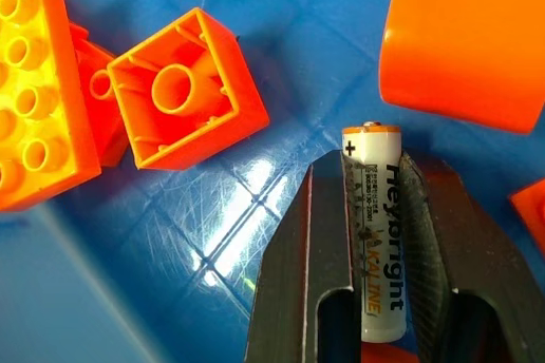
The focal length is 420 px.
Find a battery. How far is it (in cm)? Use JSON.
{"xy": [376, 233], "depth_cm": 9.0}
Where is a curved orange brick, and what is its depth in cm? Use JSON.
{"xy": [480, 26], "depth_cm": 8.0}
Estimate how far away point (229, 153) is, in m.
0.119
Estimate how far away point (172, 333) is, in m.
0.113
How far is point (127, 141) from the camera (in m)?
0.126
